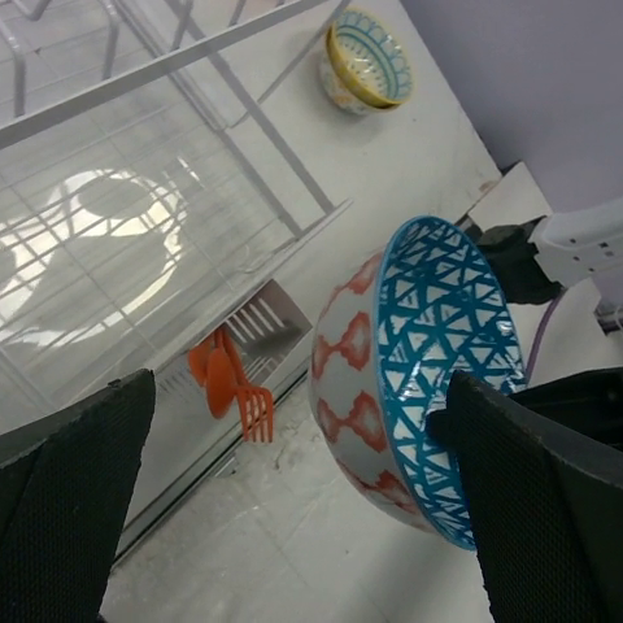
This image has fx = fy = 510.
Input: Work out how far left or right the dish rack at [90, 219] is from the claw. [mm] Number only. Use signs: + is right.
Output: -179
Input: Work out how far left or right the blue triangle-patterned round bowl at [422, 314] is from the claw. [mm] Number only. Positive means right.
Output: +53
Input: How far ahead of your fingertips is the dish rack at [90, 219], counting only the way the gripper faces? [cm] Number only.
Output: 25.2
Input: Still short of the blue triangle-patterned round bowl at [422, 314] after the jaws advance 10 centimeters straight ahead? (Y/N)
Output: N
